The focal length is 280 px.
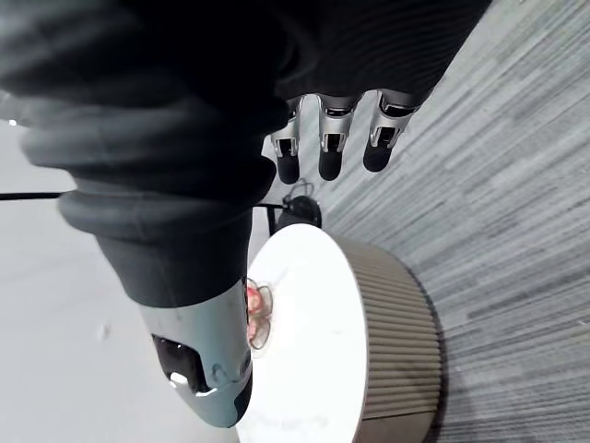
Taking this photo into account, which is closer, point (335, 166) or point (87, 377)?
point (335, 166)

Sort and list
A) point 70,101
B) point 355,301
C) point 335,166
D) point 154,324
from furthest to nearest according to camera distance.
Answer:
point 355,301
point 335,166
point 154,324
point 70,101

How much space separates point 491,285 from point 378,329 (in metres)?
0.287

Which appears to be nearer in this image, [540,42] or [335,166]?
[335,166]

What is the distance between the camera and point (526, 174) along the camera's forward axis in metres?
0.595

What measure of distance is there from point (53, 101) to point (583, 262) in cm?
73.6

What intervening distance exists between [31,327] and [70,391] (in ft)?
0.732

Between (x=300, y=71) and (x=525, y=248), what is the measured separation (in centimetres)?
70.8

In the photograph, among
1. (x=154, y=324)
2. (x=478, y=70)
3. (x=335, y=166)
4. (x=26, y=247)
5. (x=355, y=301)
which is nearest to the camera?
(x=154, y=324)

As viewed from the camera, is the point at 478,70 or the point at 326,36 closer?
the point at 326,36

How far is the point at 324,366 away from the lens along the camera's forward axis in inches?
21.82

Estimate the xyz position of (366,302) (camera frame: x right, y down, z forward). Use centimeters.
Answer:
(15.7, 13.9, 55.5)

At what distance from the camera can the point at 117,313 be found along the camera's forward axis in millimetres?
945

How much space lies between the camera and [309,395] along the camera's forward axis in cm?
56.8

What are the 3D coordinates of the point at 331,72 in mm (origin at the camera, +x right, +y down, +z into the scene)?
(12, -43, 75)

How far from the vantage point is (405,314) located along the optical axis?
2.053 feet

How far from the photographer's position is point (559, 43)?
58.6cm

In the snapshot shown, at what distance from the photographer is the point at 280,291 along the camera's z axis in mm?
742

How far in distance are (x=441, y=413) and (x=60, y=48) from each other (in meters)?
0.832

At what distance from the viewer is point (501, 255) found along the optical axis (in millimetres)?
607

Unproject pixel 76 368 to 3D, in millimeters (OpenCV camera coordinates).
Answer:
(-611, 395, 802)

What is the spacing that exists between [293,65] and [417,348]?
0.664 metres

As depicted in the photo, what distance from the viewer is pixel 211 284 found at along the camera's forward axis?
0.068m
